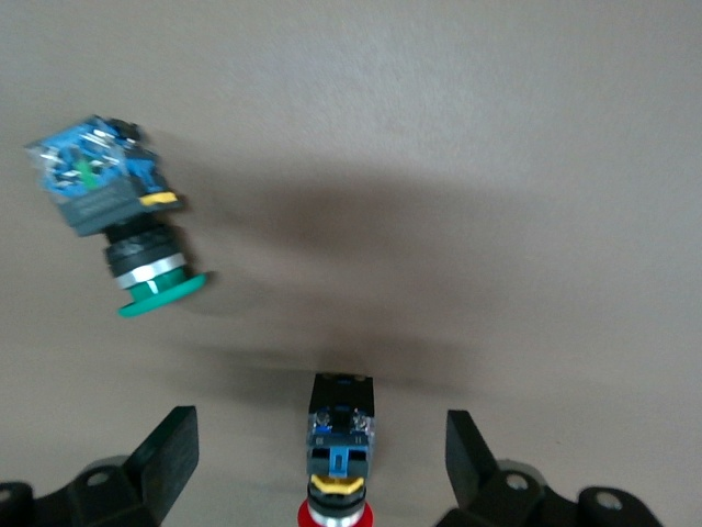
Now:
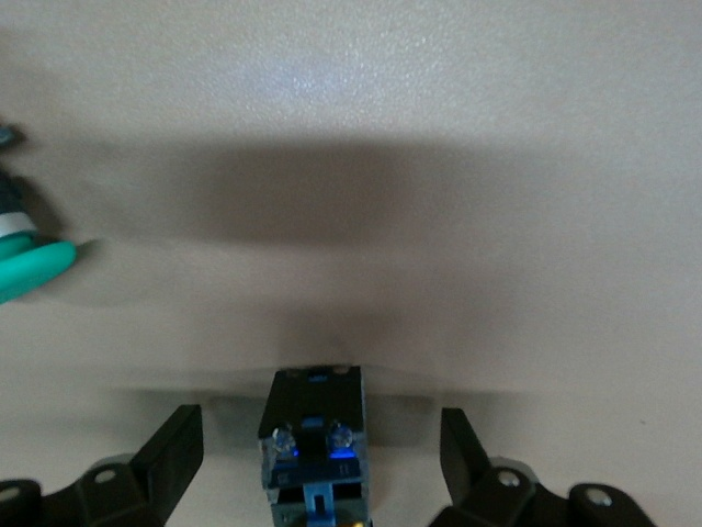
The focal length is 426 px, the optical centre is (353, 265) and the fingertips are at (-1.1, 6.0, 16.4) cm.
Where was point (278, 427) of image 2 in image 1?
[320, 408]
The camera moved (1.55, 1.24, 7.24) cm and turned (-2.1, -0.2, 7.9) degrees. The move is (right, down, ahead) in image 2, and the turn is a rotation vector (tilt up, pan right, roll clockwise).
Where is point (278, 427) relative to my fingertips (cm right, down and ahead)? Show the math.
In image 1: (320, 408)
Lens distortion: small
With the camera's turn undone = (320, 408) rotated by (2.1, 0.2, -7.9) degrees = (341, 394)
Parallax in x = 341 - 278 = 63 px
Pixels from centre = 341 - 353 = -12 px
Depth = (focal length * move right - pixels from centre * move ahead) / parallax = (426 * 1.55 - (-12) * 7.24) / 63 = (660.3 - (-86.88)) / 63 = 747.18 / 63 = 11.9 cm
Right of the camera = (x - centre x) * depth / focal length = (278 - 353) * 11.9 / 426 = -2.1 cm
Down from the camera = (y - centre y) * depth / focal length = (427 - 265) * 11.9 / 426 = 4.5 cm
Offset = (right, down, depth) - fingertips = (-2.1, 4.5, 11.9) - (-1.1, 6.0, 16.4) = (-1.0, -1.5, -4.5) cm
Between the fingers? no
